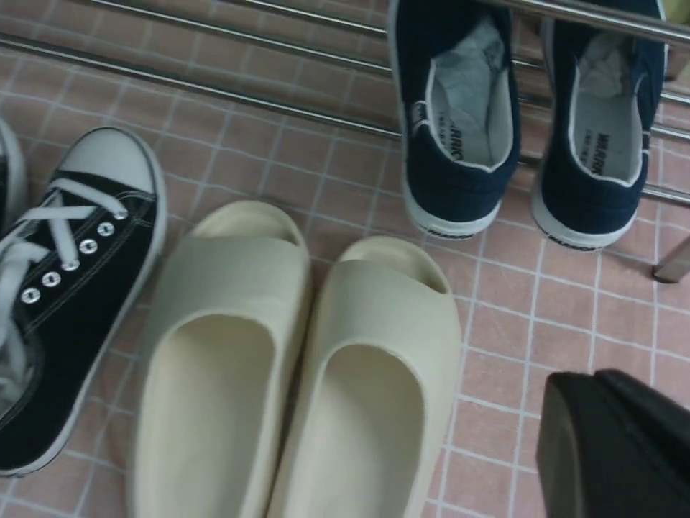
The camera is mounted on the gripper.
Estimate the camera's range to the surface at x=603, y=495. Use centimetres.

around 8.9 centimetres

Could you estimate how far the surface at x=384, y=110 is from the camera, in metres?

around 0.606 metres

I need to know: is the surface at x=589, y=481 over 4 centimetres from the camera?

yes

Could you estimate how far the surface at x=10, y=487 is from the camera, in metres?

around 0.442 metres

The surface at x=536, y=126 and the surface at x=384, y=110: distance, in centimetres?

around 14.1 centimetres

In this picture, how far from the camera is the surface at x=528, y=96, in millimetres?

around 607 millimetres

